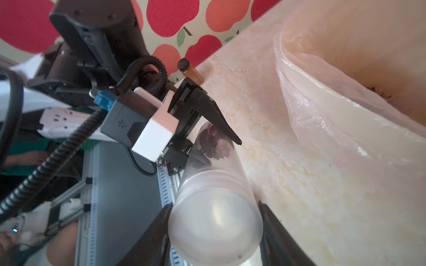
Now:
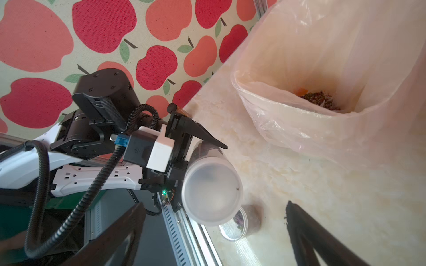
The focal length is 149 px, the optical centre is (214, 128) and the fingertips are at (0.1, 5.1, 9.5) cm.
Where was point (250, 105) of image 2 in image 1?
[289, 87]
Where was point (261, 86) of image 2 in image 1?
[318, 63]
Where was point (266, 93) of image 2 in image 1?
[327, 77]
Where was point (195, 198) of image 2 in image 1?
[189, 231]
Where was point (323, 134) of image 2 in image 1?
[394, 160]
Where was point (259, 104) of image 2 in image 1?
[305, 90]
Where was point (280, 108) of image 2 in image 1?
[342, 105]
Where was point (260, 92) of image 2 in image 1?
[317, 73]
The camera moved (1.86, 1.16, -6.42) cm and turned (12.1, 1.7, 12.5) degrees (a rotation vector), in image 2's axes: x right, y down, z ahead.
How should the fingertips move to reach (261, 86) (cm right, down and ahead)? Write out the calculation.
In image 1: (318, 63)
Lens distortion: small
Corrected for the turn = (318, 63) rotated by (-12.1, -1.7, -12.5) degrees = (292, 80)
Disparity in x = 292 - 261 = 31 px
Pixels from centre = 292 - 214 = 78 px
Depth = (focal length * move right - pixels from centre * move ahead) / disparity = (149 * 1.86 - 78 * (-6.42)) / 31 = (277.14 - (-500.76)) / 31 = 777.9 / 31 = 25.1 cm
Right of the camera ≈ 7.9 cm
Down from the camera ≈ -6.6 cm
Offset = (right, down, depth) - fingertips = (7.9, -6.6, 25.1) - (0.1, 5.1, 9.5) = (7.8, -11.7, 15.6) cm
Between the fingers? no
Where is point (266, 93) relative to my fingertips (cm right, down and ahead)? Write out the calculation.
In image 1: (327, 77)
Lens distortion: small
Corrected for the turn = (327, 77) rotated by (-12.1, -1.7, -12.5) degrees = (304, 90)
Disparity in x = 304 - 266 = 38 px
Pixels from centre = 304 - 214 = 90 px
Depth = (focal length * move right - pixels from centre * move ahead) / disparity = (149 * 1.86 - 90 * (-6.42)) / 38 = (277.14 - (-577.8)) / 38 = 854.94 / 38 = 22.5 cm
Right of the camera ≈ 7.9 cm
Down from the camera ≈ -4.9 cm
Offset = (right, down, depth) - fingertips = (7.9, -4.9, 22.5) - (0.1, 5.1, 9.5) = (7.8, -10.0, 13.0) cm
Between the fingers? no
